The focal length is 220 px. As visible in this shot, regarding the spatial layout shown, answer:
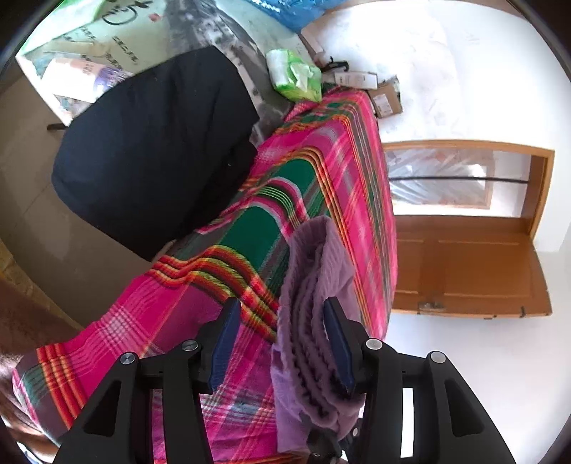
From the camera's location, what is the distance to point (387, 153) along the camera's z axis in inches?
60.10

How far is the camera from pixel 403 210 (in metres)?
1.872

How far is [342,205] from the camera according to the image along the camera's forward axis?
0.259 metres

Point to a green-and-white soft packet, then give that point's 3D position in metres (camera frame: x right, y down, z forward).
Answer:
(293,74), at (0.015, -0.304, 0.305)

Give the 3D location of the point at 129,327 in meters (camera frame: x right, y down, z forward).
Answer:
(-0.114, 0.060, 0.123)

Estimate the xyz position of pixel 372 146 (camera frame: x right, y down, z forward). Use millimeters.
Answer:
(189, -214, 417)

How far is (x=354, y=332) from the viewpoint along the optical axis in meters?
0.085

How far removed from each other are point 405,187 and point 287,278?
1.952 m

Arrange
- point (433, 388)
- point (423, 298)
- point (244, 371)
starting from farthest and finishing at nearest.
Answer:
point (423, 298) → point (244, 371) → point (433, 388)

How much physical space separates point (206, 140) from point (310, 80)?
30.7 cm

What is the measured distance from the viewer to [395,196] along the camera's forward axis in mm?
1807

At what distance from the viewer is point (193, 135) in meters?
0.188

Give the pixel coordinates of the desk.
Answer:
[232, 32]

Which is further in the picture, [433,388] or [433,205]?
[433,205]

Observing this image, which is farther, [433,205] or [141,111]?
[433,205]

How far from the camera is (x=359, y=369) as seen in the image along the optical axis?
0.066 meters

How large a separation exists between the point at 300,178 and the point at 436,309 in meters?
1.398

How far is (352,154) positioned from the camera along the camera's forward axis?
29.2cm

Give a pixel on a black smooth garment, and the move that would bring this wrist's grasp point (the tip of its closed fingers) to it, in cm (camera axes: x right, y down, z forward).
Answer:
[153, 150], offset (-11.6, -11.9, 2.6)

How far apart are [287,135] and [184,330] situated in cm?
29.6
